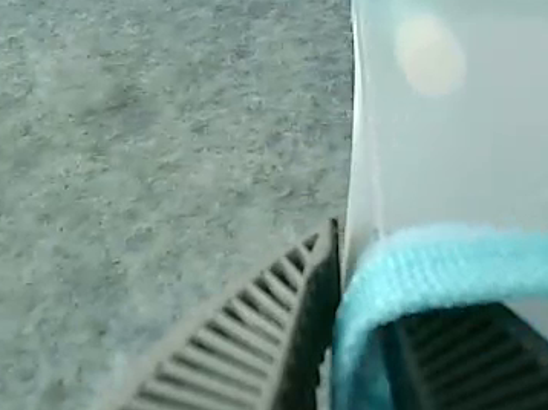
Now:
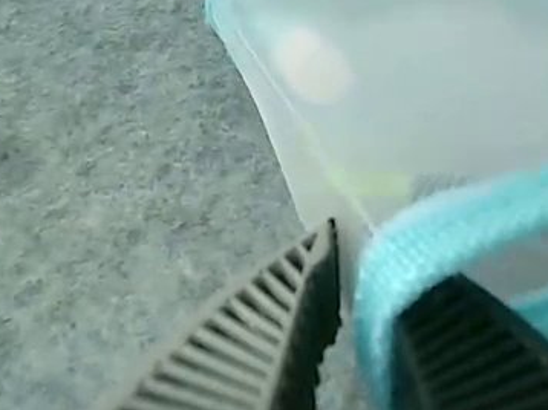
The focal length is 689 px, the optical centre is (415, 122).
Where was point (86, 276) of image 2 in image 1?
[194, 230]
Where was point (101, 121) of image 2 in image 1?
[217, 82]
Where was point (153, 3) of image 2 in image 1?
out of view
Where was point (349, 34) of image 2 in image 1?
[470, 26]
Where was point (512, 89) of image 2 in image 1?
out of view
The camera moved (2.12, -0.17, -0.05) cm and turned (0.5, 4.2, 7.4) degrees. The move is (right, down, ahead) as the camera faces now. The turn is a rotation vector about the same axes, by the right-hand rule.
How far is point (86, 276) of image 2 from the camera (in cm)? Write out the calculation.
Same point in image 1: (194, 230)
Lens distortion: small
Corrected for the turn = (194, 230) rotated by (-0.5, -4.2, -7.4) degrees = (153, 271)
Disparity in x = 153 - 86 = 67 px
Pixels from centre = 153 - 415 = -262 px
Depth = (focal length * move right - pixels from centre * move ahead) / disparity = (689 * 2.12 - (-262) * (-0.05)) / 67 = (1460.68 - 13.1) / 67 = 1447.58 / 67 = 21.6 cm
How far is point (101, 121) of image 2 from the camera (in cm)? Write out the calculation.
Same point in image 1: (217, 82)
Lens distortion: small
Corrected for the turn = (217, 82) rotated by (-0.5, -4.2, -7.4) degrees = (158, 117)
Disparity in x = 158 - 101 = 57 px
Pixels from centre = 158 - 415 = -257 px
Depth = (focal length * move right - pixels from centre * move ahead) / disparity = (689 * 2.12 - (-257) * (-0.05)) / 57 = (1460.68 - 12.85) / 57 = 1447.83 / 57 = 25.4 cm
